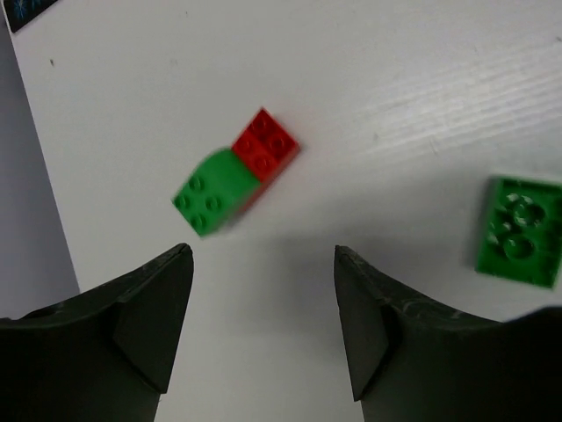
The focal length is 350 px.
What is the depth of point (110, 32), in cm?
26.9
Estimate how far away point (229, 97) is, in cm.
23.3
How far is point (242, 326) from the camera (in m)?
0.255
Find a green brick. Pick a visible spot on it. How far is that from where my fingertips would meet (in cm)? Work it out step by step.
Where the fingertips would meet: at (262, 253), depth ≈ 14.9 cm
Green brick: at (522, 243), depth ≈ 15.8 cm
Ahead = object depth − fingertip depth = 15.8 − 14.9 = 0.9 cm
Right of the fingertips ≈ 12.0 cm
Down from the fingertips ≈ -0.3 cm
Distance = √(ahead² + right² + down²) = √(0.9² + 12.0² + (-0.3)²) = 12.0 cm
